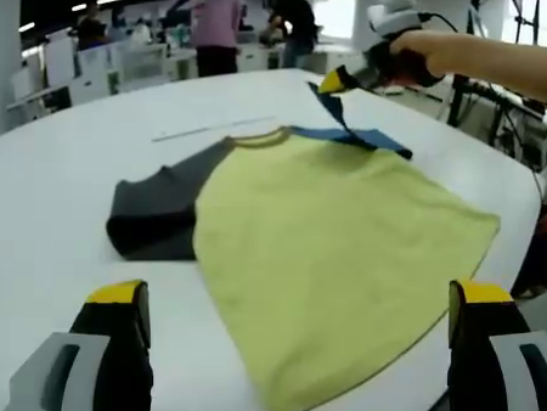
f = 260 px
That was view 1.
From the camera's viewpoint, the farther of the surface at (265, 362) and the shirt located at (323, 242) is the shirt located at (323, 242).
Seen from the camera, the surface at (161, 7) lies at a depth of 415.2 cm.
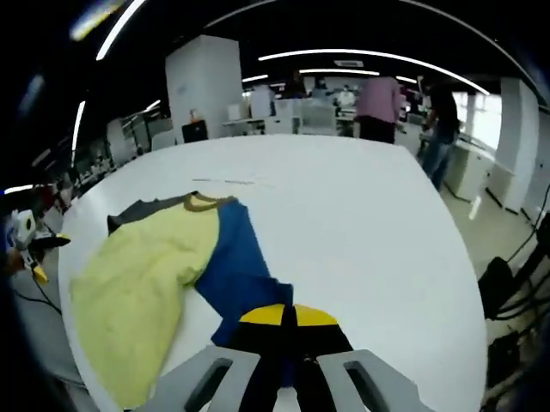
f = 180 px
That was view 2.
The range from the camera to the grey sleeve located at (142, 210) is 37.7 cm.
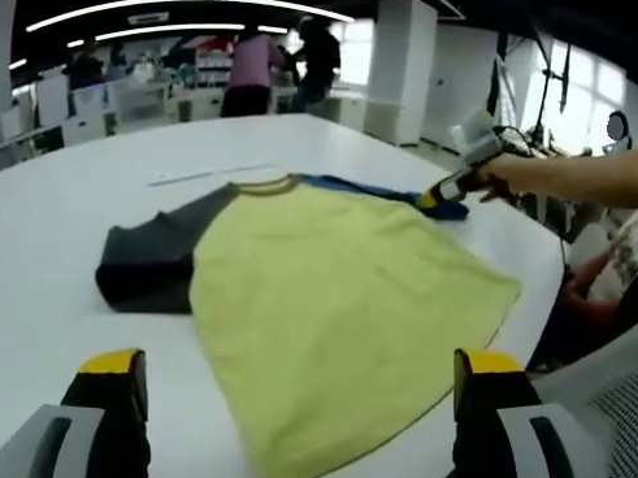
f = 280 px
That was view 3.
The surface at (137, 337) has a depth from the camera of 19.6 cm.
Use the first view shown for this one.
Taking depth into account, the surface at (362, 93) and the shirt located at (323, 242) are 75.9 cm apart.
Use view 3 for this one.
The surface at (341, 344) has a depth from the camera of 22.5 cm.
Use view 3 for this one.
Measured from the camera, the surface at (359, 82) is 475.7 cm away.
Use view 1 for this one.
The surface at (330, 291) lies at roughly 22.4 cm from the camera.
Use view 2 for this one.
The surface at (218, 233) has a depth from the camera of 28.2 cm.
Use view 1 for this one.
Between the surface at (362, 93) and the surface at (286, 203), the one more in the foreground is the surface at (286, 203).
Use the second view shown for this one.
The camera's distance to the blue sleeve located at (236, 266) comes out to 22.4 cm.
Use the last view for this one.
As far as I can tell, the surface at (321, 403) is 17.7 cm from the camera.
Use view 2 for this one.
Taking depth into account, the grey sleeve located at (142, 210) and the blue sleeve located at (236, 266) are 36.4 cm apart.
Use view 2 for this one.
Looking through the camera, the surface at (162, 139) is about 149.0 cm away.
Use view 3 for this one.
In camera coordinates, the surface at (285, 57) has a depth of 195.0 cm.
